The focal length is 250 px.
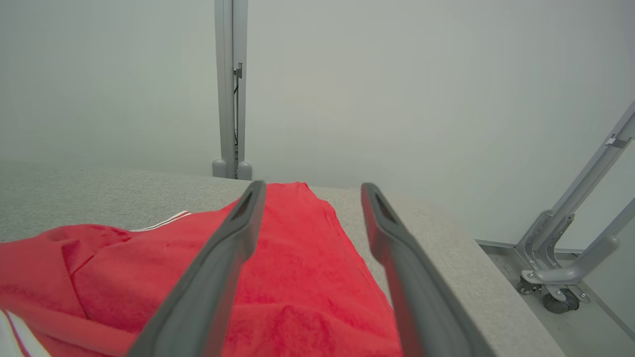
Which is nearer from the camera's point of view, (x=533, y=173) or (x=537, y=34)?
(x=537, y=34)

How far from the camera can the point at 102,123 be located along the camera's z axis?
61.1cm

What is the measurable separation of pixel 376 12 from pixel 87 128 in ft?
2.538

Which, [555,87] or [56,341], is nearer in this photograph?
[56,341]

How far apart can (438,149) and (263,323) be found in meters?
0.664

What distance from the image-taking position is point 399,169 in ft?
2.361

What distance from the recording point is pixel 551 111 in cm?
62.5

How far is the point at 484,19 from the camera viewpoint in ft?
1.711

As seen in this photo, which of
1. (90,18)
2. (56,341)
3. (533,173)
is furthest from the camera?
(533,173)

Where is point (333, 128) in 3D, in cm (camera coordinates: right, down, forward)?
(4.5, -12.9, 65.2)

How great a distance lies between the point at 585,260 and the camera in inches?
27.82

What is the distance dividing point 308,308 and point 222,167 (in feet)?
1.831

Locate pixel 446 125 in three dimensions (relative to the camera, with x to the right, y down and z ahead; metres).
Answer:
(0.351, -0.136, 0.651)

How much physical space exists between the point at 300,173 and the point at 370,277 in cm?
48.2

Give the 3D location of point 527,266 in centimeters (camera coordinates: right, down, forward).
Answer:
(72.9, 31.4, 80.9)

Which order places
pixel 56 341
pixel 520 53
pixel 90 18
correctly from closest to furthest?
pixel 56 341, pixel 90 18, pixel 520 53

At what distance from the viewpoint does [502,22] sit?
523mm

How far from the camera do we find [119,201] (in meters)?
0.312

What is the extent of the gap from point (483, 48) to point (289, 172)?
1.889 ft

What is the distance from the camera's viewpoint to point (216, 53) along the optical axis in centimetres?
54.9

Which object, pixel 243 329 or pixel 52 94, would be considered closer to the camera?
pixel 243 329

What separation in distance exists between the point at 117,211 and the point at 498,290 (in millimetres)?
485

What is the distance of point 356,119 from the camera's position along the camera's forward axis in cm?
64.2
